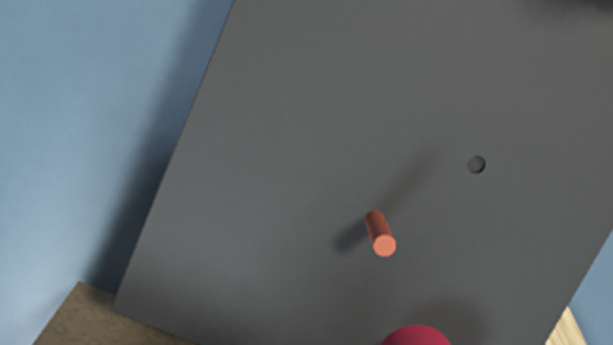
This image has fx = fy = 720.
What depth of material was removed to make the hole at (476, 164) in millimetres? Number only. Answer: 3
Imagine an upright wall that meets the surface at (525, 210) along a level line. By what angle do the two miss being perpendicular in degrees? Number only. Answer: 0
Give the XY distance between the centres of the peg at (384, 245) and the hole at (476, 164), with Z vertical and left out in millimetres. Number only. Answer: 43
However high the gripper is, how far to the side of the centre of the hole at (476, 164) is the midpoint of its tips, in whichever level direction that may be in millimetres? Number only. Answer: 78
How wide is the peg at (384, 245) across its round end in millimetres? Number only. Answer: 8
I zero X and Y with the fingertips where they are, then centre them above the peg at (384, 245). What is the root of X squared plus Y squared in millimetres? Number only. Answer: 40
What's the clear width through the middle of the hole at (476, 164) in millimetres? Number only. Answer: 7
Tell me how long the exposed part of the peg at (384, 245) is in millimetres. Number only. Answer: 30
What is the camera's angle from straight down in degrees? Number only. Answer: 14
